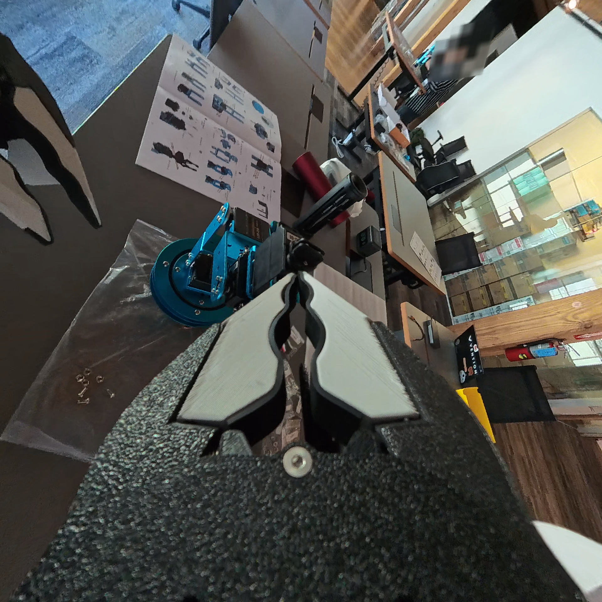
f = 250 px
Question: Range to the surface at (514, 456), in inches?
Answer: Close to 150.5 in.

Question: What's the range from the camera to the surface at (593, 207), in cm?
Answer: Maybe 325.7 cm.

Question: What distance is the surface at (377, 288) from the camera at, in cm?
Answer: That's 77.0 cm.

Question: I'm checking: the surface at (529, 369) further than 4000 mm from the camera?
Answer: nope

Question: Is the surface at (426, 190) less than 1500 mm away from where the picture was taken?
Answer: nope

